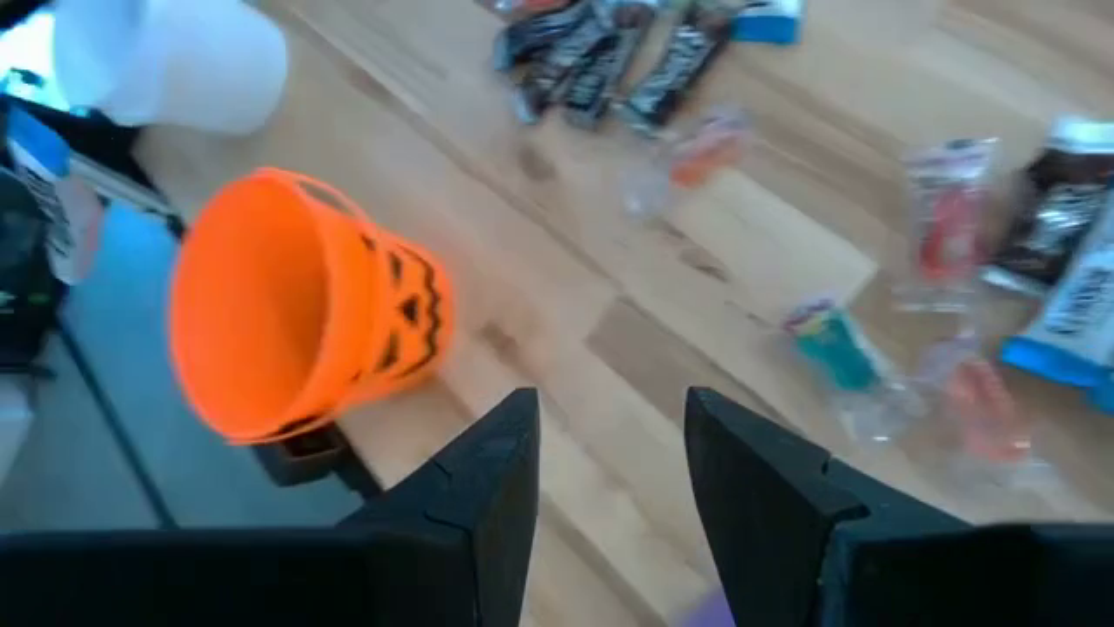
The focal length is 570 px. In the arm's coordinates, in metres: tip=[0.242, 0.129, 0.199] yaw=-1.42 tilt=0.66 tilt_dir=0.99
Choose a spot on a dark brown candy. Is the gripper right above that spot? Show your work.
Dark brown candy: pixel (702, 33)
Spot straight below the gripper: (791, 371)
Offset right in the picture ≈ -0.039 m
Offset up in the picture ≈ 0.186 m
Picture right, in the arm's axes = (cos(yaw), sin(yaw)) = (cos(-1.42), sin(-1.42)) = (0.150, -0.989)
Picture up, in the arm's axes = (-sin(yaw), cos(yaw)) = (0.989, 0.150)
Move = offset right * picture right + offset up * picture up = -0.039 * (0.150, -0.989) + 0.186 * (0.989, 0.150) = (0.178, 0.066) m
New position = tip + move = (0.242, 0.129) + (0.178, 0.066) = (0.420, 0.195) m
Distance to move = sqrt(0.178^2 + 0.066^2) = 0.190 m
Lined up (within 0.02 m)? 0.190 >= 0.02, so no
